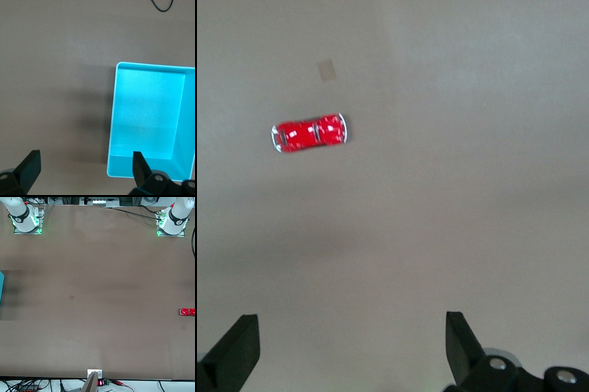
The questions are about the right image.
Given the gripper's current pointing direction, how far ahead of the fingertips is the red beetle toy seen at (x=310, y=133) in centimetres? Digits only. 33.3
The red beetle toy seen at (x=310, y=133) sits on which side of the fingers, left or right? left
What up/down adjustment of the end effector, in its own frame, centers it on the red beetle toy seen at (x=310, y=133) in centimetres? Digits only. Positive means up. +13.5
